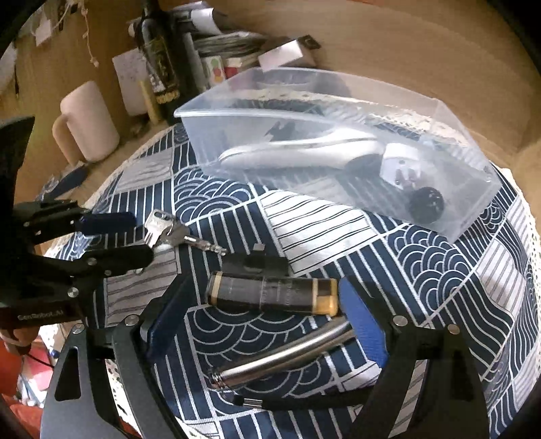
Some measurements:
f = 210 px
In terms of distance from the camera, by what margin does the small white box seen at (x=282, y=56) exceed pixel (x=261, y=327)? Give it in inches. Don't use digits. five inches
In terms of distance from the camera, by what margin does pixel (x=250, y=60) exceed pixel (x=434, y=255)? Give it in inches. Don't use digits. five inches
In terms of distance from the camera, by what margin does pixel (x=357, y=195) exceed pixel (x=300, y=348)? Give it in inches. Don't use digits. two inches
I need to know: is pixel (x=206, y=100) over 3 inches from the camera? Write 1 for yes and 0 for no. 1
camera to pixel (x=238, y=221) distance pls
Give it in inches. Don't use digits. six inches
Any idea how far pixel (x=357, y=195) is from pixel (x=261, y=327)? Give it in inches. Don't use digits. five inches
